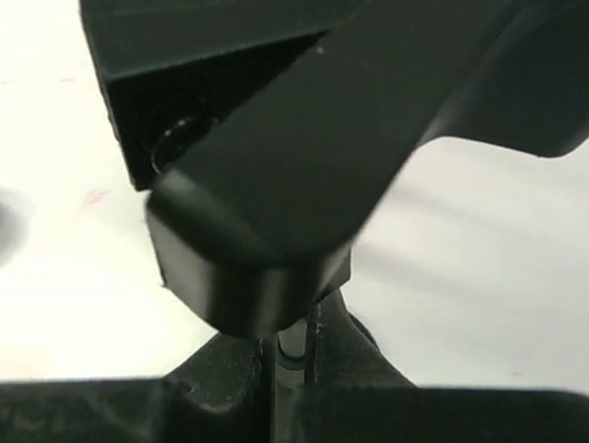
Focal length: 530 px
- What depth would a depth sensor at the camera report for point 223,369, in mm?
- 84 mm
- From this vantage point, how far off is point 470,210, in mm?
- 389 mm
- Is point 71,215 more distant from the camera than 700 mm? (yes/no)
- no
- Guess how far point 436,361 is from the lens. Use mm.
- 344 mm
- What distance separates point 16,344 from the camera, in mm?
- 339 mm
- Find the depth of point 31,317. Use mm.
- 346 mm
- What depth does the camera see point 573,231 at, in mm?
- 386 mm
